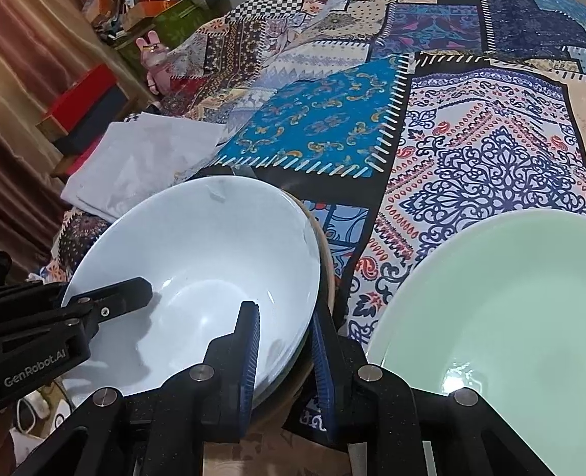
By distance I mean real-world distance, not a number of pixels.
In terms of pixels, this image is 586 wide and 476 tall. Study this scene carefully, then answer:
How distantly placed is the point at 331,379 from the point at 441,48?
0.530 metres

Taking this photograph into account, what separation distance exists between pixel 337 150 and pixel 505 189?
142 mm

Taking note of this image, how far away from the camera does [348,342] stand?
0.307 ft

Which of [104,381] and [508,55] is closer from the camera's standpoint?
[104,381]

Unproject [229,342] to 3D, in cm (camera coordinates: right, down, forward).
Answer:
(-2.0, 3.3, 9.3)

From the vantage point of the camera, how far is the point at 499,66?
22.9 cm

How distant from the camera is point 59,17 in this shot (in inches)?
38.34

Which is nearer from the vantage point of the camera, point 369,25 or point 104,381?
point 104,381

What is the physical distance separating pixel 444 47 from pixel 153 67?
836 mm

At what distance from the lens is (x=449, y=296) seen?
0.139m

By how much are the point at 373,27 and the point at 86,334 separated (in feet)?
2.175

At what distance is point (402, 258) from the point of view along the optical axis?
0.181m

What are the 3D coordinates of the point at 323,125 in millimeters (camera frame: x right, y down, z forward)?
(29, -106, 284)

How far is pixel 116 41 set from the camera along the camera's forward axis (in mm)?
1200

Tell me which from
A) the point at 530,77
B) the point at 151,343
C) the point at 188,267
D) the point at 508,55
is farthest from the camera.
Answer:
the point at 508,55

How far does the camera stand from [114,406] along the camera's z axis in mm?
61

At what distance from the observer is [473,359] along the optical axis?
0.416 ft

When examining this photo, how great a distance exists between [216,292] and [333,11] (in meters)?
0.714

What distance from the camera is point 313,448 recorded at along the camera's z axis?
5.42 inches

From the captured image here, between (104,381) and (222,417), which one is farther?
(104,381)

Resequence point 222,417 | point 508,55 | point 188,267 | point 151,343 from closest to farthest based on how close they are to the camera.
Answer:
point 222,417 → point 151,343 → point 188,267 → point 508,55

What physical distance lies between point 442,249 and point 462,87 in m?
0.188

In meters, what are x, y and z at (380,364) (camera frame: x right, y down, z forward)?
(0.040, 0.057, 0.130)
